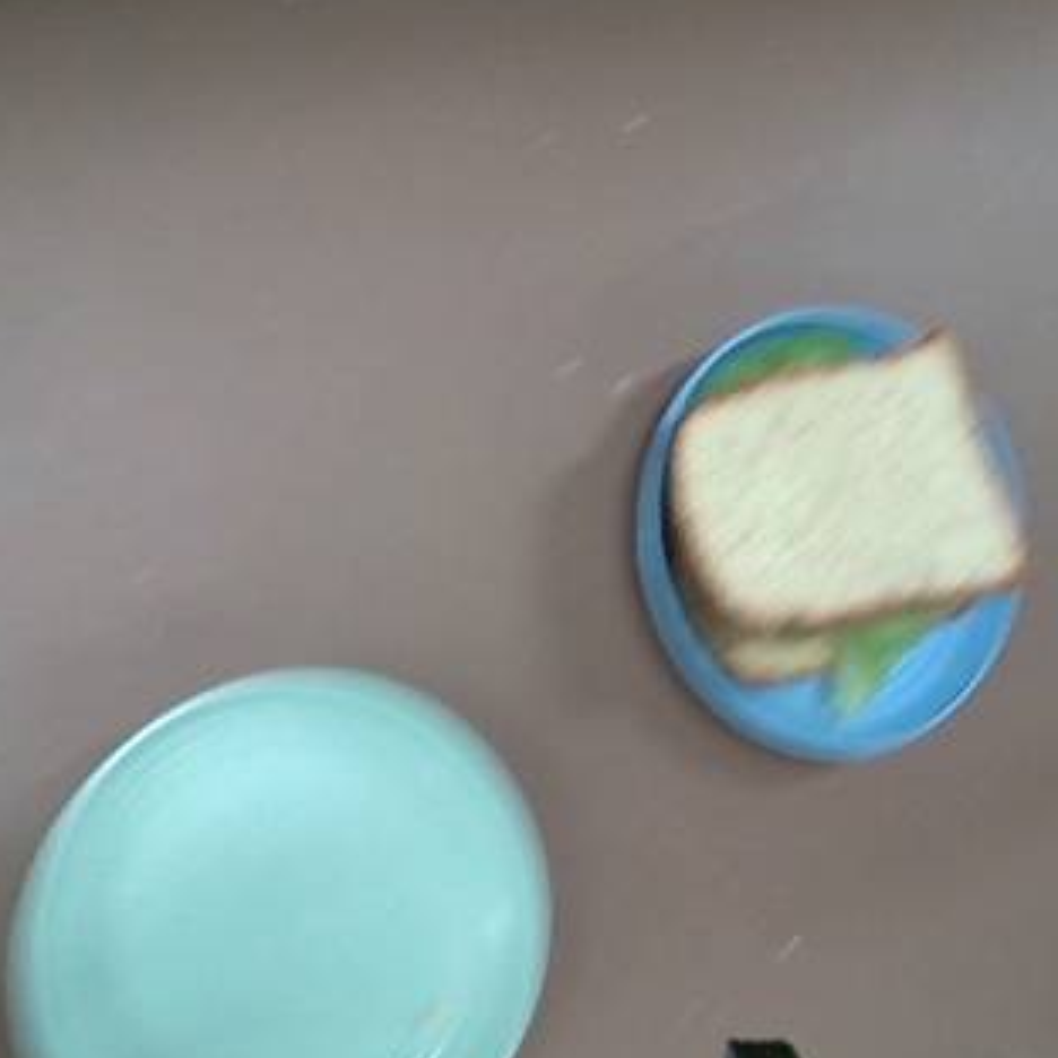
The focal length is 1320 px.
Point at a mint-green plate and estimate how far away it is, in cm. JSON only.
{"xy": [283, 947], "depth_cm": 51.0}
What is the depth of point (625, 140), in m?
0.60
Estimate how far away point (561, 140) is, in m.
0.59
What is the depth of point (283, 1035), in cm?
50.6
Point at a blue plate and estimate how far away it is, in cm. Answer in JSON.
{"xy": [795, 717], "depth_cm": 59.2}
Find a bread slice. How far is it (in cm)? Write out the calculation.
Pixel: (839, 496)
Opposite edges: (672, 538), (992, 460)
Apparent size = √((992 - 672)² + (538 - 460)²) = 329 px
Physical size ≈ 14.1 cm
Depth = focal length × physical size / apparent size = 1320 × 14.1 / 329 = 56.6 cm
